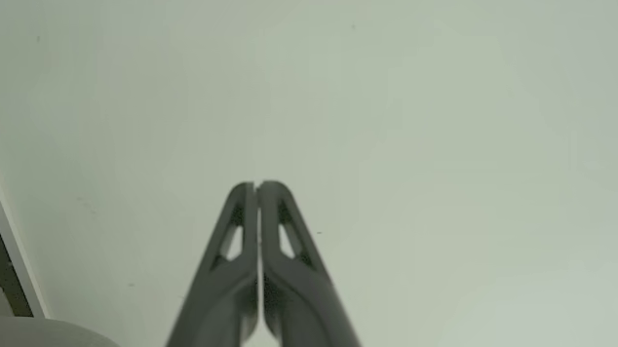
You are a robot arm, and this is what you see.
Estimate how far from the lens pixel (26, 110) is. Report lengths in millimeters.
Maybe 647 millimeters.
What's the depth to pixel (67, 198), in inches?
Roughly 29.3 inches.
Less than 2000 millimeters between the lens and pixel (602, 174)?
yep
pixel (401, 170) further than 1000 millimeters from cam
nope
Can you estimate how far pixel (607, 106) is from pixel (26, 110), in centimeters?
83.5 centimeters or so.
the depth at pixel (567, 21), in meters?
The depth is 0.638 meters.
